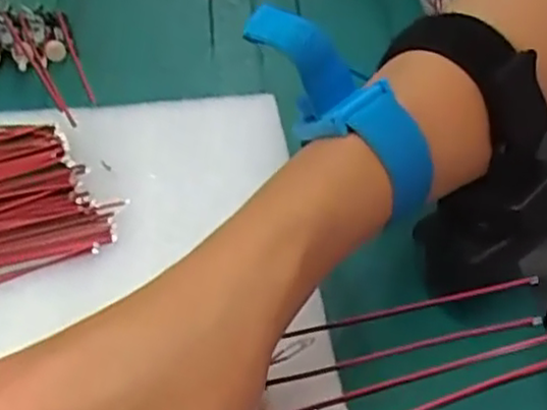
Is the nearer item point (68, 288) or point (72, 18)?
point (68, 288)

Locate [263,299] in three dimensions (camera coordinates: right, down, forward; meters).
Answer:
(-0.002, 0.024, 0.185)

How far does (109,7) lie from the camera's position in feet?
1.466

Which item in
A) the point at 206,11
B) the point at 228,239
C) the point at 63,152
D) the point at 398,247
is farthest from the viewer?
the point at 206,11

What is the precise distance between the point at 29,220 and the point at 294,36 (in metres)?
0.140

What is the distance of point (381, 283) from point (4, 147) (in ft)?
0.538

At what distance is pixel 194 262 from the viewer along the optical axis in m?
0.202

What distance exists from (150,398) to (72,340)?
25mm

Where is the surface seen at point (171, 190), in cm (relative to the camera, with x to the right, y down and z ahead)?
(-4.3, -0.6, 31.3)

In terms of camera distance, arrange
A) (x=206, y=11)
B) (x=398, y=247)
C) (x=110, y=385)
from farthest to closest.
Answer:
1. (x=206, y=11)
2. (x=398, y=247)
3. (x=110, y=385)

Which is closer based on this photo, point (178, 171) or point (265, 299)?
point (265, 299)

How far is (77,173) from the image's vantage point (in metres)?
0.299

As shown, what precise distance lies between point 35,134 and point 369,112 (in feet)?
0.524

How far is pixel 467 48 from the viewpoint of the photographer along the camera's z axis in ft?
0.772

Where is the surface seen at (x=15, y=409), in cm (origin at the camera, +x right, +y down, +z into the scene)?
(-5.6, 4.5, 16.7)

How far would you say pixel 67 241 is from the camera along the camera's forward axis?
0.288 m

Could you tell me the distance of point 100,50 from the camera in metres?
0.433

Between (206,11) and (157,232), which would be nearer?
(157,232)

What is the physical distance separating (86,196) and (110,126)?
0.148ft

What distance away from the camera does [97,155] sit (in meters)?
0.320

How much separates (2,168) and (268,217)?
148 mm

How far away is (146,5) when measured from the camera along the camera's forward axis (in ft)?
1.450

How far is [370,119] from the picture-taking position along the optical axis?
21.6 cm
